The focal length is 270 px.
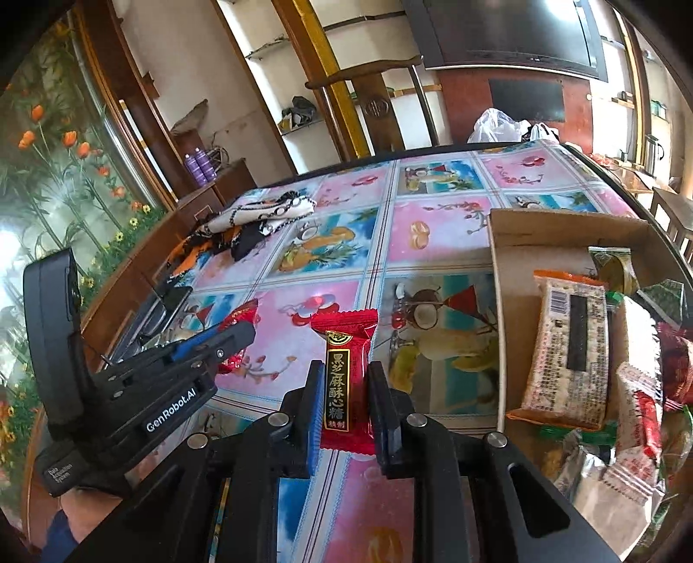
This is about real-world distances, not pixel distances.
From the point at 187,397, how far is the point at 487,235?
11.26 inches

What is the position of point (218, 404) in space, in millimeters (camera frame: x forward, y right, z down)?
(206, -110, 94)

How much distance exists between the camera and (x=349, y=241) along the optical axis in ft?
1.018

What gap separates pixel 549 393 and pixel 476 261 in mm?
145

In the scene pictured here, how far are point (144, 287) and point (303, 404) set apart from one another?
125.3 centimetres

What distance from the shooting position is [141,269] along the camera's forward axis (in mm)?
958

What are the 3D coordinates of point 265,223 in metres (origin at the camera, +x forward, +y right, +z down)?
(0.389, -0.118, -0.117)

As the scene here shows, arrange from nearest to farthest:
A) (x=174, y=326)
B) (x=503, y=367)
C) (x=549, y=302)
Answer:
(x=503, y=367) < (x=549, y=302) < (x=174, y=326)

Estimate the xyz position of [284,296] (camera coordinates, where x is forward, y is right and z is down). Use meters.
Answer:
(0.278, -0.061, -0.003)

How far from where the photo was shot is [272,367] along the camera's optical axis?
0.217 metres

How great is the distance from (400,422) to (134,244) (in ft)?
4.472

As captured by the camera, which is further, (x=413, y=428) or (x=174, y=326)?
(x=174, y=326)

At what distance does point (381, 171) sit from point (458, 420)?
428mm

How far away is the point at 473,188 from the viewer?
0.312 m

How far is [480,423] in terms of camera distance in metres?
0.133

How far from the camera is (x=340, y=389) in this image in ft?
0.360

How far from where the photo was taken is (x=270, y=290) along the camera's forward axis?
0.962 ft

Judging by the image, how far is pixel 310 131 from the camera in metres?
1.241

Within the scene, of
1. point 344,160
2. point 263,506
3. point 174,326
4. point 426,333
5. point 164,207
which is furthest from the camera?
point 164,207

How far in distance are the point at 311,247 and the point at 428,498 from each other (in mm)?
312

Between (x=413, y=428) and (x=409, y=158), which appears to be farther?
(x=409, y=158)

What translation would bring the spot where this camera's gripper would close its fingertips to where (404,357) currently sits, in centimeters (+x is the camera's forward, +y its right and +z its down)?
(5.5, 4.3, 0.6)

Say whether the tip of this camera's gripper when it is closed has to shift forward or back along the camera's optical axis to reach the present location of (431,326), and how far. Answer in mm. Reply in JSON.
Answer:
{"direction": "forward", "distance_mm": 65}

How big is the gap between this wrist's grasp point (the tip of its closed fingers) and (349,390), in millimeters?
20

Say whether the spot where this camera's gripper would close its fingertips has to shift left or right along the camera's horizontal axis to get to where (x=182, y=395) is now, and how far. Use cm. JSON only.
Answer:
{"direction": "left", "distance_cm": 7.5}

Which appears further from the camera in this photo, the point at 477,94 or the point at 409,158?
the point at 477,94

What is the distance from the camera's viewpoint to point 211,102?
1197mm
